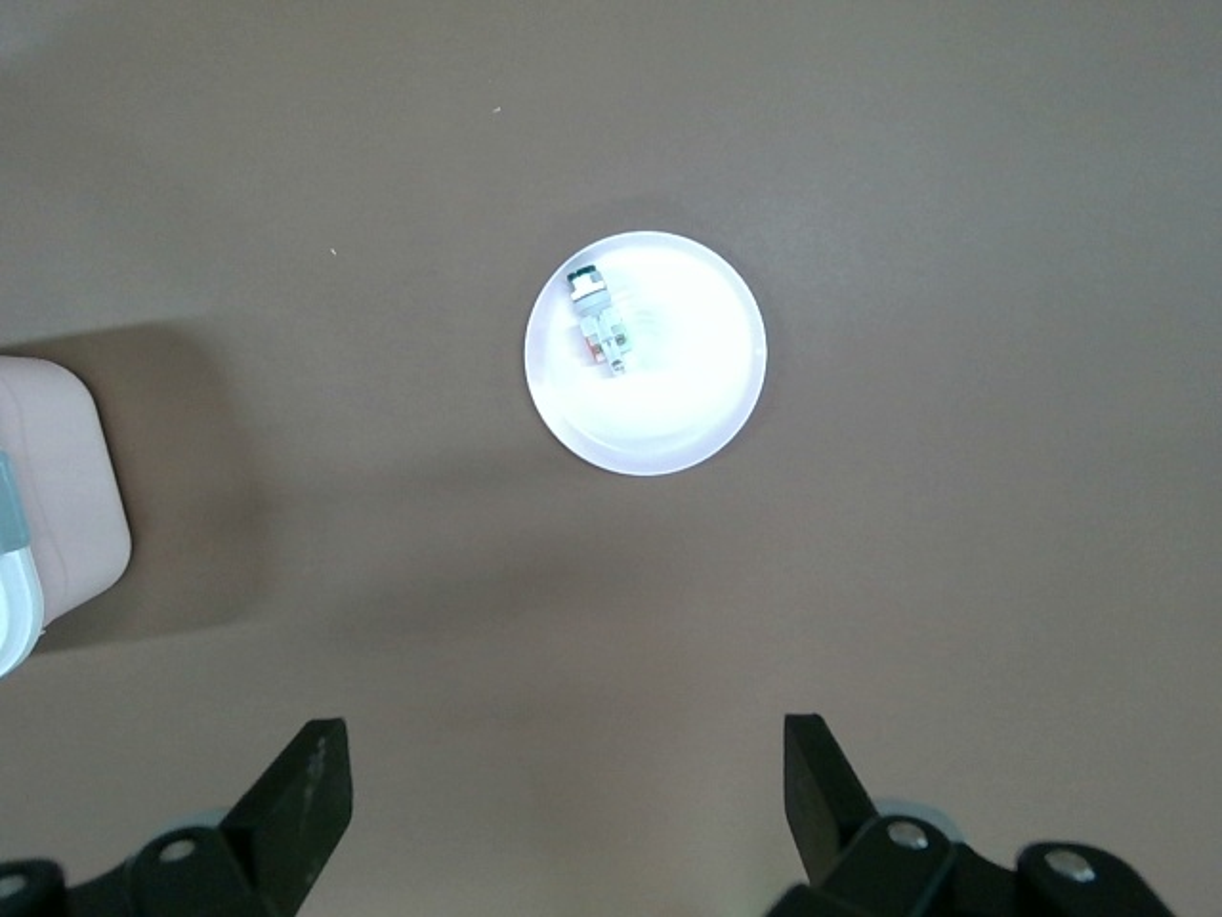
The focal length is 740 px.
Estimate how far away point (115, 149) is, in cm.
56.7
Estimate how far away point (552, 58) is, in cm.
54.7
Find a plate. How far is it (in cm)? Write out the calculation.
Location: (684, 392)
Edge pixels: (646, 232), (646, 474)
Size in pixels = 474 - 232 = 242 px
Real size ≈ 18.4 cm
Distance = focal length × real size / size in pixels = 740 × 18.4 / 242 = 56.3 cm
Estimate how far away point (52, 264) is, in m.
0.58
